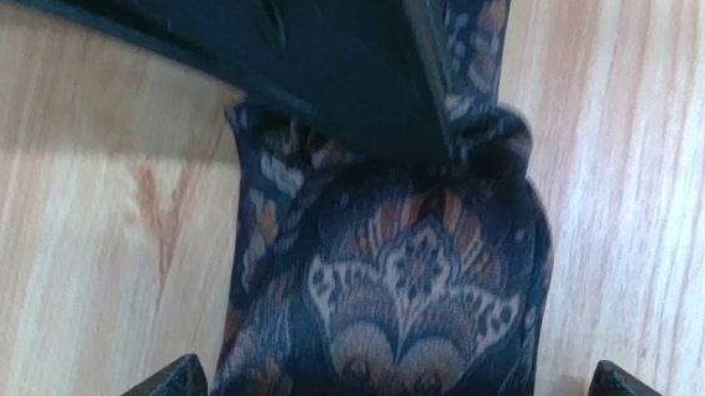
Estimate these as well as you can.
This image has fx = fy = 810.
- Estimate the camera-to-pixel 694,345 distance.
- 15.2 centimetres.
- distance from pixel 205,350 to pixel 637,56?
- 10.7 centimetres.
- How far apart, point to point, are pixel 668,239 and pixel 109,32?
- 11.0 centimetres.
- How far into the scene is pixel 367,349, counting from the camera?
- 12.8 centimetres.
